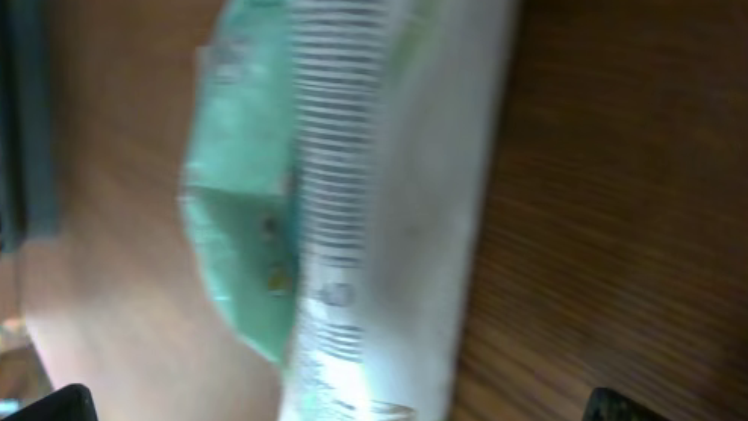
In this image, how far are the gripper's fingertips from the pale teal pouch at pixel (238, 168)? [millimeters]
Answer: 82 mm
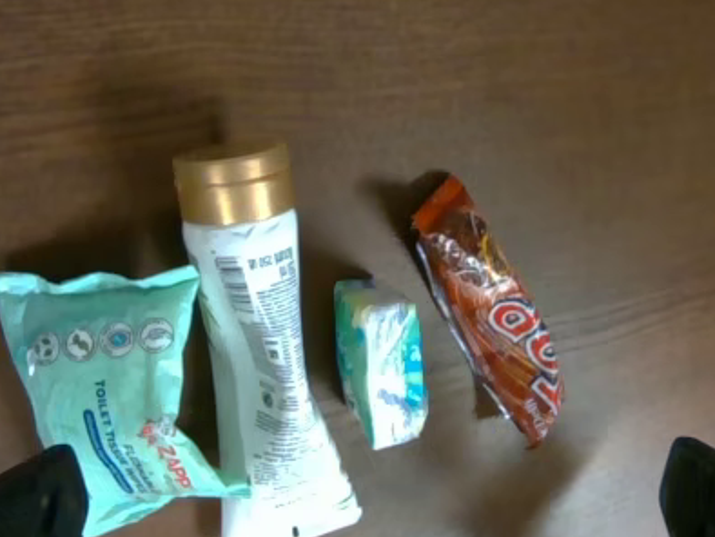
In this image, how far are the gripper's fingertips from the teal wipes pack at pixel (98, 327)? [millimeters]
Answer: 184 mm
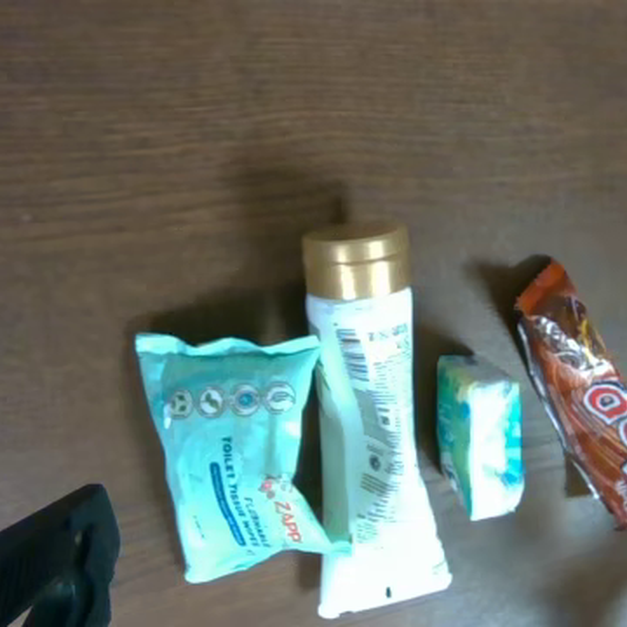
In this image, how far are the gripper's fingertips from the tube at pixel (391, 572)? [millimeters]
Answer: 234 mm
